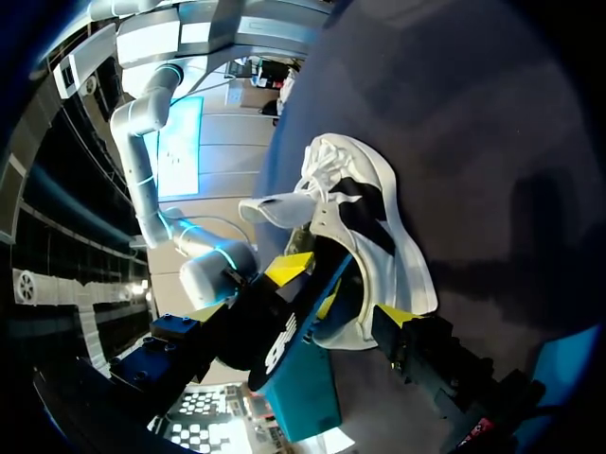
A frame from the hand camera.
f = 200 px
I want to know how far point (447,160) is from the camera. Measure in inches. Its depth is about 5.7 inches.
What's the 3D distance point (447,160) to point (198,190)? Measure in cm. The distance is about 211.6 centimetres.
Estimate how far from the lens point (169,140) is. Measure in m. Its depth is about 1.547 metres.
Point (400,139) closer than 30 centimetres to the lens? Yes.
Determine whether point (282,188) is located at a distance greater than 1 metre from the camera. No.
